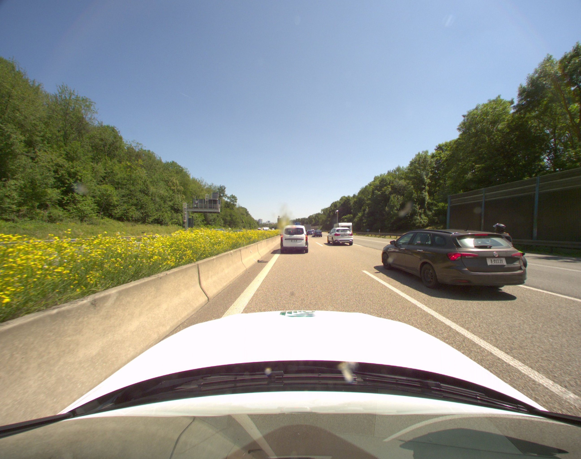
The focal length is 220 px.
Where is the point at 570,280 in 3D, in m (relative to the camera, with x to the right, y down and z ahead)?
(7.68, 1.44, 6.05)

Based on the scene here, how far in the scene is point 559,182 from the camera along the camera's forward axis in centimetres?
1301

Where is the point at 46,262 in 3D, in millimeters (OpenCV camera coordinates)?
(-2406, 325, 2104)

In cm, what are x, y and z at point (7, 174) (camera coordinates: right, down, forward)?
(-3367, -623, 2548)

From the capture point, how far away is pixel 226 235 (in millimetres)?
8085

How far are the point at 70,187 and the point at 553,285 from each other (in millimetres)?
49421

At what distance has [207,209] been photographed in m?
52.5

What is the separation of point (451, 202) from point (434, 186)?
35.3 m

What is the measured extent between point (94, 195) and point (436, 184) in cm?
6799

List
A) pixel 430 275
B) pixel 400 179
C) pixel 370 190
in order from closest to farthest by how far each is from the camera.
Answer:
1. pixel 430 275
2. pixel 400 179
3. pixel 370 190

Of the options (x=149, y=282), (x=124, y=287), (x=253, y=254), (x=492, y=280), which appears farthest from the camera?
(x=253, y=254)

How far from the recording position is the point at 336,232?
19726 mm

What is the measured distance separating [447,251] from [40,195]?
40.3 m

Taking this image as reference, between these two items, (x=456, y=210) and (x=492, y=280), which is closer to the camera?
(x=492, y=280)

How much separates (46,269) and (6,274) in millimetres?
241

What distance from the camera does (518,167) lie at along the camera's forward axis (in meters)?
22.8

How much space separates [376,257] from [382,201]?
1837 inches

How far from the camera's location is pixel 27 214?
25652 mm

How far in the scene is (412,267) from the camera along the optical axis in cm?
632

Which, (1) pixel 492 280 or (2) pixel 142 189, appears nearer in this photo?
(1) pixel 492 280

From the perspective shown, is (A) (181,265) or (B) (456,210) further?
(B) (456,210)

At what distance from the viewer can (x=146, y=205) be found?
4589 centimetres

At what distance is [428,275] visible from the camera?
219 inches
